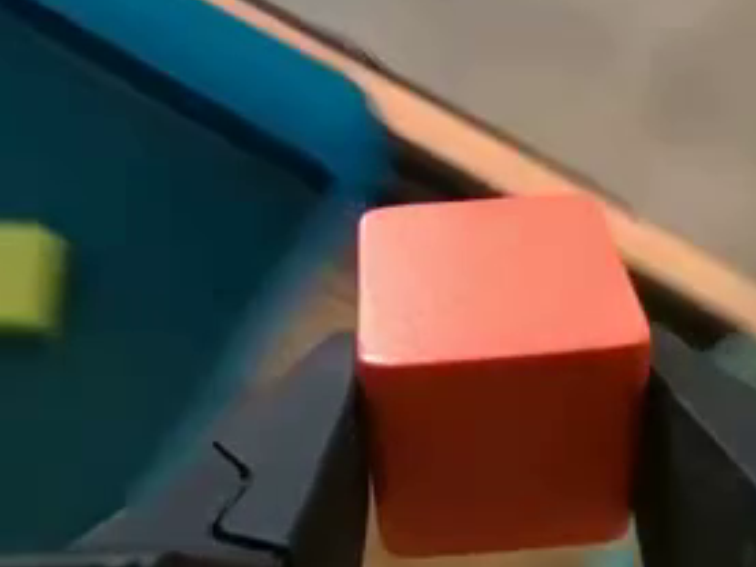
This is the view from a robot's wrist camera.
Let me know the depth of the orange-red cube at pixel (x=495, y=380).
8.7 cm

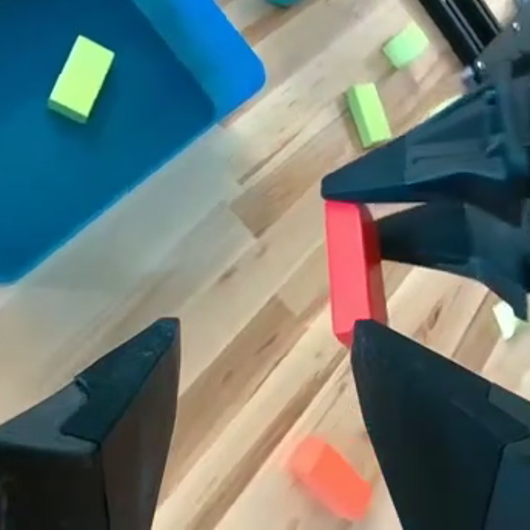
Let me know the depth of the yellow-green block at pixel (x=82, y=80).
37.0 cm

